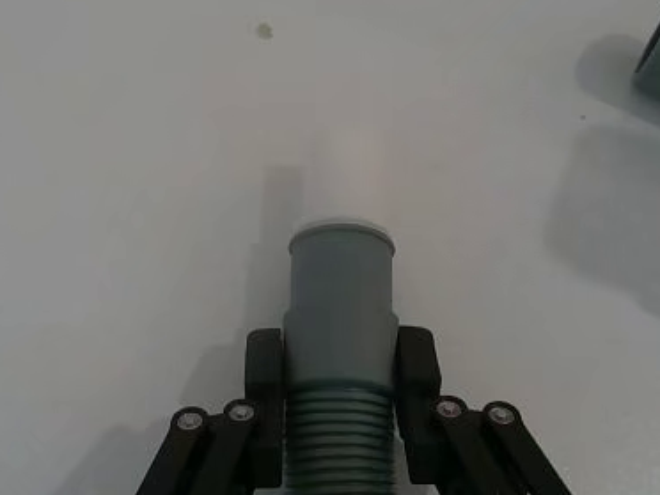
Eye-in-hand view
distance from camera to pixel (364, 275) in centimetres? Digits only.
17.2
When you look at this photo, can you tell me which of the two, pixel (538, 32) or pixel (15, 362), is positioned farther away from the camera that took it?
pixel (538, 32)
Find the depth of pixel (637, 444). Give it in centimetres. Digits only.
19.0
